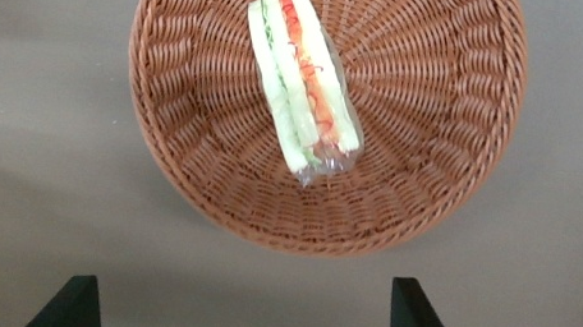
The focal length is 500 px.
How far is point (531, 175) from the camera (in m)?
0.433
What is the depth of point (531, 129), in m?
0.423
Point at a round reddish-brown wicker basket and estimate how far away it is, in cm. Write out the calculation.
Position in the image: (436, 4)
Edge pixels: (129, 60), (526, 60)
Size in pixels = 526 - 129 = 397 px
Actual size ≈ 28.9 cm
Distance from the camera = focal length × actual size / size in pixels = 500 × 28.9 / 397 = 36.4 cm
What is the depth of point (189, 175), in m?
0.400
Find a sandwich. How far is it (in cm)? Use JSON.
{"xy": [302, 97], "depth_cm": 31.7}
